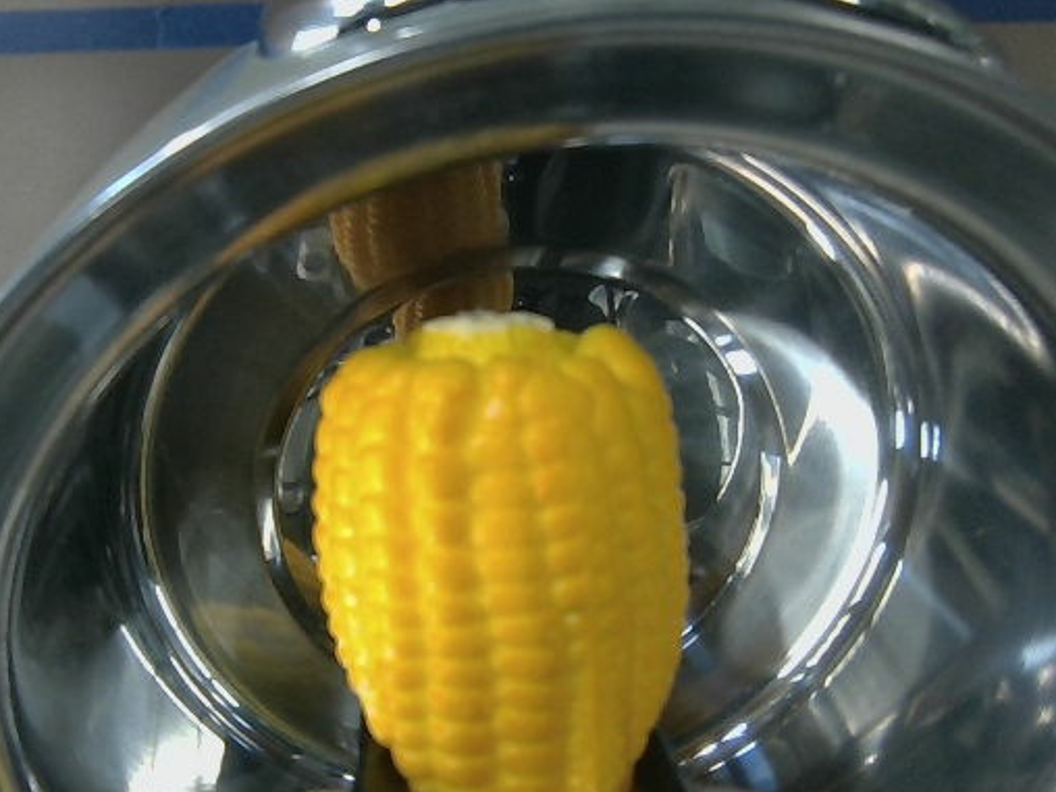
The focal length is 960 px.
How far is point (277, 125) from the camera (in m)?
0.12
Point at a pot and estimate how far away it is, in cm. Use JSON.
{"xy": [849, 408], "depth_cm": 23.3}
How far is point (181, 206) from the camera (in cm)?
12.4
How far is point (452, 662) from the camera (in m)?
0.13
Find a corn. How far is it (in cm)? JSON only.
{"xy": [502, 522], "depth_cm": 12.1}
